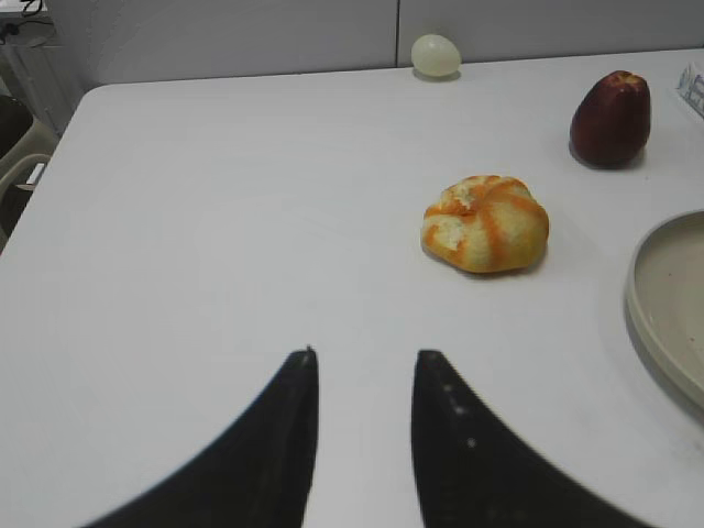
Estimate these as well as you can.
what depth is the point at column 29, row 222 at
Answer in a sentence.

Judging by eye, the point at column 29, row 222 is 48.3 cm from the camera.

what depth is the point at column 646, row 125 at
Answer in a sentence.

Judging by eye, the point at column 646, row 125 is 47.9 cm from the camera.

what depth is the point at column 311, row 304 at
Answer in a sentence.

Judging by eye, the point at column 311, row 304 is 40.5 cm from the camera.

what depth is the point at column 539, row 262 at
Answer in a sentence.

Judging by eye, the point at column 539, row 262 is 42.6 cm from the camera.

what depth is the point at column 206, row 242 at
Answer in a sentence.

Judging by eye, the point at column 206, row 242 is 45.5 cm from the camera.

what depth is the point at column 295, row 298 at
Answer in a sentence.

Judging by eye, the point at column 295, row 298 is 40.9 cm from the camera.

